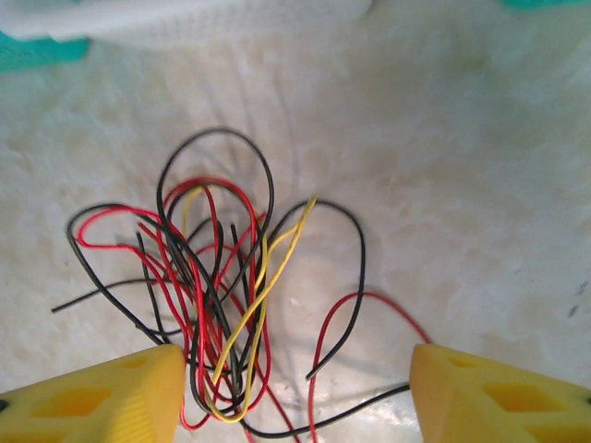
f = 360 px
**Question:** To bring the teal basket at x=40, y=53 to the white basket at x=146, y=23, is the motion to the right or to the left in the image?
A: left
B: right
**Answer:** B

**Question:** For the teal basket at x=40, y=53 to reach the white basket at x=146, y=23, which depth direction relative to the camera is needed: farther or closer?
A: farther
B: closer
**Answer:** B

